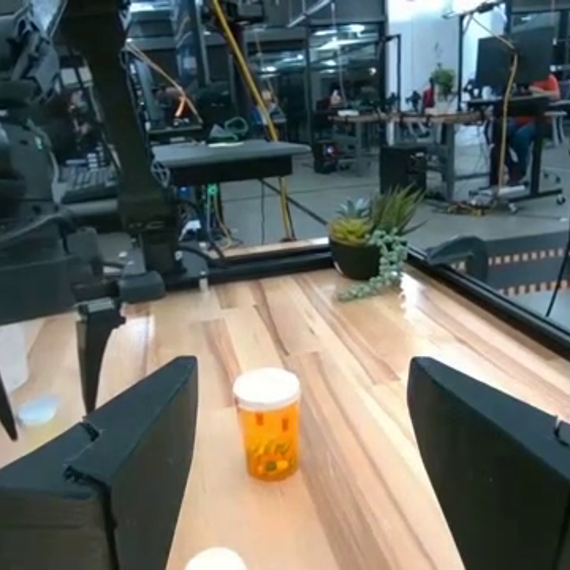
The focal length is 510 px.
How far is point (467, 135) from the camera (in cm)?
430.8
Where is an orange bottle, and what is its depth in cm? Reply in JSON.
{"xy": [268, 426], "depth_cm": 34.3}
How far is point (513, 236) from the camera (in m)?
3.506
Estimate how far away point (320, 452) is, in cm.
38.1
